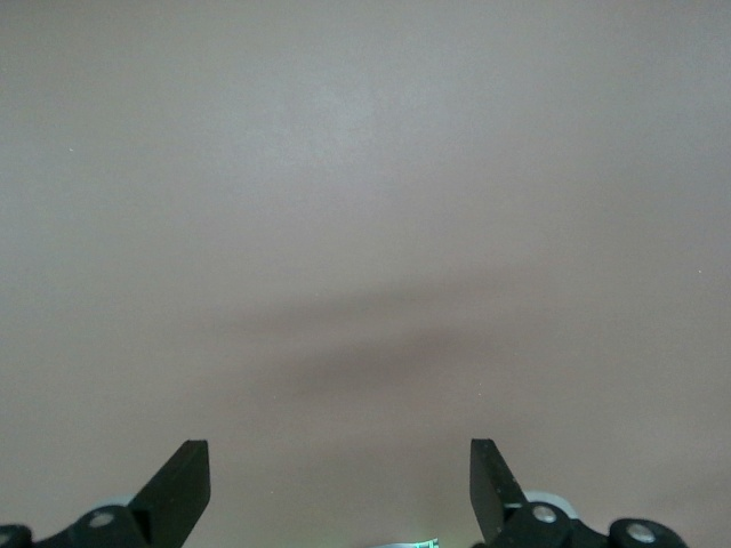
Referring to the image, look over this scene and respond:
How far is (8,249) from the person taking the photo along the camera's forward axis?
569mm

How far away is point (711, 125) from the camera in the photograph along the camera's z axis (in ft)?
1.865

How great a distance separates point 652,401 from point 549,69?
0.488 metres

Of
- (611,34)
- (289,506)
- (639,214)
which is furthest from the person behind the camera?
(289,506)

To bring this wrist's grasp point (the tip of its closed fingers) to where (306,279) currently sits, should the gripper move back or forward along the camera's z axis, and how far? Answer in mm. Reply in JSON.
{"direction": "forward", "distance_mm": 425}

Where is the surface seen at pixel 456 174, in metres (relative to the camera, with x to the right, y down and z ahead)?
(0.112, -0.135, 0.570)

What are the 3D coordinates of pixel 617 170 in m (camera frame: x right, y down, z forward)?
(0.325, -0.142, 0.576)

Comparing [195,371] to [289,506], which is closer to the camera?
[195,371]

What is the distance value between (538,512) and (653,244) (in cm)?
61.1

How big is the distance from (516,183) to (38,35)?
0.610m

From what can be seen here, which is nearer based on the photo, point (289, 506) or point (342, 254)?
point (342, 254)

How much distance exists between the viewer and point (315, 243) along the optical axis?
0.581m

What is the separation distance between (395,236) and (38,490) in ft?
2.058

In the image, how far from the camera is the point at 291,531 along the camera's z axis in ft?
2.164

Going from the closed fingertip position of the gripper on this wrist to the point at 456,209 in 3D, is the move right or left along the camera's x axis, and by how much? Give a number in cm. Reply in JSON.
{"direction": "right", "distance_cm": 12.4}

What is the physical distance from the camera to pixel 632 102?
56.0cm

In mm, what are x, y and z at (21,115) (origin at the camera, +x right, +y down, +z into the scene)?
(-427, -200, 539)

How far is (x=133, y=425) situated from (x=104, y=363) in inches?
3.82

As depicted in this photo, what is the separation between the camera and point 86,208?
563mm

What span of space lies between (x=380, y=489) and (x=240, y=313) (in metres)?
0.331

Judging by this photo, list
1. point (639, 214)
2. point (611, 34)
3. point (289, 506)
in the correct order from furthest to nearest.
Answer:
point (289, 506) > point (639, 214) > point (611, 34)

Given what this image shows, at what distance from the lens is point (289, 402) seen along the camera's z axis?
621mm

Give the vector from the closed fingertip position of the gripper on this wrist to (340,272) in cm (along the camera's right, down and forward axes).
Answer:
(-2.7, -7.1, 42.4)

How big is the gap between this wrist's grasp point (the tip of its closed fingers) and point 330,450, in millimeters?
509

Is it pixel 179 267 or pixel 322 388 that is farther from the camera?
pixel 322 388

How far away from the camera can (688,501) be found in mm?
672

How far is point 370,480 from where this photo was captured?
64.8 centimetres
